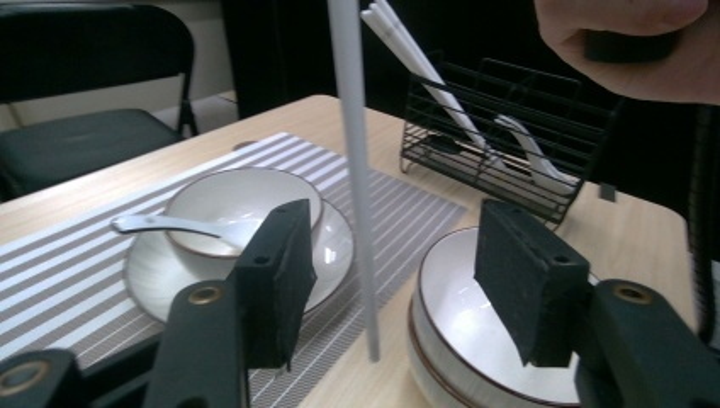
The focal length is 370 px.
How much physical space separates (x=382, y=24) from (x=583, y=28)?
29.8 centimetres

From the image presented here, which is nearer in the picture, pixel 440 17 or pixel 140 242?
pixel 140 242

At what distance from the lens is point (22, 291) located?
0.946 ft

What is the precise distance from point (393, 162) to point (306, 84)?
1135 mm

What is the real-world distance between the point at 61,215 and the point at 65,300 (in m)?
0.125

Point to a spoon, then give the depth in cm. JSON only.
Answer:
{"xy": [162, 223], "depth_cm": 24.6}

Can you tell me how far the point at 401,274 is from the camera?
339mm

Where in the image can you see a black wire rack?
(517, 145)

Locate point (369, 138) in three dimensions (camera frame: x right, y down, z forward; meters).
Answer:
(0.013, -0.101, 0.569)

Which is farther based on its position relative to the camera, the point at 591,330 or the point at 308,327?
the point at 308,327

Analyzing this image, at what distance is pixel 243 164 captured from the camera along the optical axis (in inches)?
18.66

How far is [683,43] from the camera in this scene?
115mm

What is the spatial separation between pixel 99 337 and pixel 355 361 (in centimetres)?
18.5

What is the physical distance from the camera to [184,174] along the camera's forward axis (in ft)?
1.463

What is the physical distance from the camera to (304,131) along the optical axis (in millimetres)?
570

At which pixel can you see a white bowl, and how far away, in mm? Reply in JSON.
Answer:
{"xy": [241, 199], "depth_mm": 323}

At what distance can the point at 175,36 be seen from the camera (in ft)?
2.690

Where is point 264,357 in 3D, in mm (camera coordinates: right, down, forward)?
(-20, 32, 77)

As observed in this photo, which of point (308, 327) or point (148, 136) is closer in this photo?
point (308, 327)

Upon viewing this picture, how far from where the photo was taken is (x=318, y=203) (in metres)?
0.297
